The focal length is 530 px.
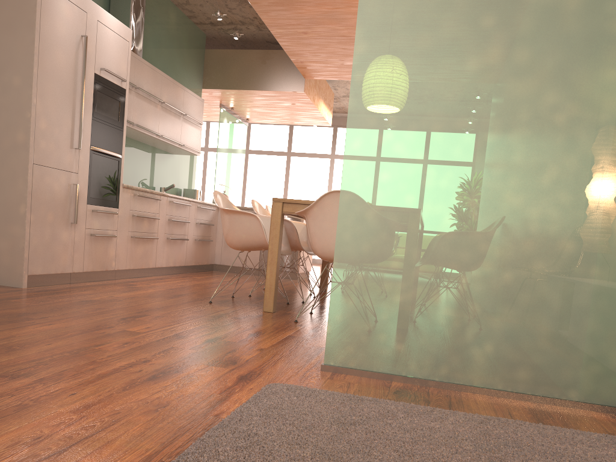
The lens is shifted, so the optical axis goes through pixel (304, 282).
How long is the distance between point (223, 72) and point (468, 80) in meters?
6.47

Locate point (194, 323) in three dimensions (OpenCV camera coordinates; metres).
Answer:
(-0.63, 0.24, 3.05)

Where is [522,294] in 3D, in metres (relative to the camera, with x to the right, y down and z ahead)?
(0.84, 0.05, 2.03)

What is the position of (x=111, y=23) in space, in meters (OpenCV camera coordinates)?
(-1.63, -2.20, 4.51)

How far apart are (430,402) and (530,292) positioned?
22.8 inches

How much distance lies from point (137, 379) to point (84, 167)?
3.08m

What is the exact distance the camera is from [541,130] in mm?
1986

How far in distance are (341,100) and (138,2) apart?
19.0 ft

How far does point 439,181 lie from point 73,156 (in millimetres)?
3249

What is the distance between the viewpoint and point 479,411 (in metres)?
1.86

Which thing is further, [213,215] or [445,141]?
[213,215]

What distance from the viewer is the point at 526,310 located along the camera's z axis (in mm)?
2034

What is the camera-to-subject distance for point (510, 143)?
201 cm

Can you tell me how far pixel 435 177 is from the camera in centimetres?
208

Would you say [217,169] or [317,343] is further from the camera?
[217,169]

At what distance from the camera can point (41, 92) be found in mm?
3817

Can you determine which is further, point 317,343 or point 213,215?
point 213,215

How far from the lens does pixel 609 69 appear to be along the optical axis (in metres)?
1.92

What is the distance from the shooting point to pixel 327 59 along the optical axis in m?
6.61

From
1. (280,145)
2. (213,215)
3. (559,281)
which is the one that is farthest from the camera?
(280,145)

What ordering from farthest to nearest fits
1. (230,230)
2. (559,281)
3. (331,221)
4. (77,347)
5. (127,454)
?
(230,230)
(331,221)
(77,347)
(559,281)
(127,454)

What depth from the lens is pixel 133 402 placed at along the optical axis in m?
1.61

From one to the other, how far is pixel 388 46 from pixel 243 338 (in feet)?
5.05
